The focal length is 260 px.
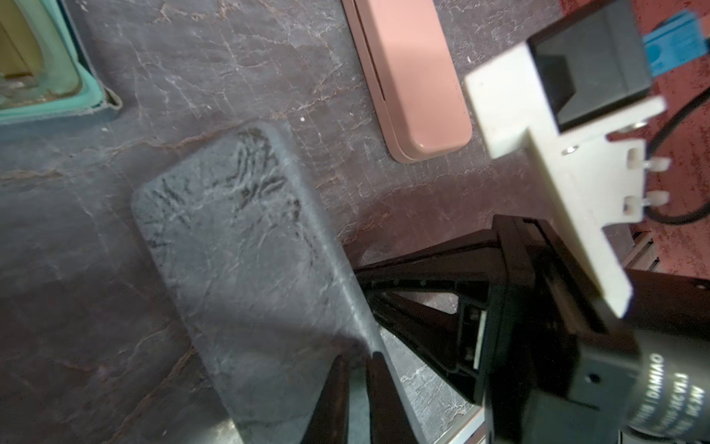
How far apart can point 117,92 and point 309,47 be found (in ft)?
0.376

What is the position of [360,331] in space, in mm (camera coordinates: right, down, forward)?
(2, 36, 95)

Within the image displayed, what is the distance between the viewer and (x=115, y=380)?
116 mm

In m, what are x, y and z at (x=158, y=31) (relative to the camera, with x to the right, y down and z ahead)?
(-0.106, -0.096, 0.141)

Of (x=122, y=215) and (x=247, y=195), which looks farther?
(x=122, y=215)

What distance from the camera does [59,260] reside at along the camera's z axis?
0.370 ft

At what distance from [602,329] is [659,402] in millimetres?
38

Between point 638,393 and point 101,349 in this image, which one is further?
point 101,349

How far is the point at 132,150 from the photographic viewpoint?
12.9 cm

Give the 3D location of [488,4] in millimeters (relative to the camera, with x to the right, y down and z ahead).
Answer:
(158, -241, 304)

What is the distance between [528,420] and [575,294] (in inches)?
1.64

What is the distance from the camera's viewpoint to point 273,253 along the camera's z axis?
0.307 feet

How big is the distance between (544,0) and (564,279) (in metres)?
0.475

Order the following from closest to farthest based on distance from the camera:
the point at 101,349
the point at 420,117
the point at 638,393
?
1. the point at 638,393
2. the point at 101,349
3. the point at 420,117

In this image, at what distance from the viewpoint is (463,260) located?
118mm

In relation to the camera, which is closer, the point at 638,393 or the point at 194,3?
the point at 638,393

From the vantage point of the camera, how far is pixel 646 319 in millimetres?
91

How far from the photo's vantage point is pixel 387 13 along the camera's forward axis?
182 mm

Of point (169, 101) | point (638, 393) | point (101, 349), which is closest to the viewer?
point (638, 393)

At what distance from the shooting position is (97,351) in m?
0.114

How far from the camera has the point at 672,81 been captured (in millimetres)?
373

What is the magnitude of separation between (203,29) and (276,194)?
12.9 cm

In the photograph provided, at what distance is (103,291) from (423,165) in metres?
0.208
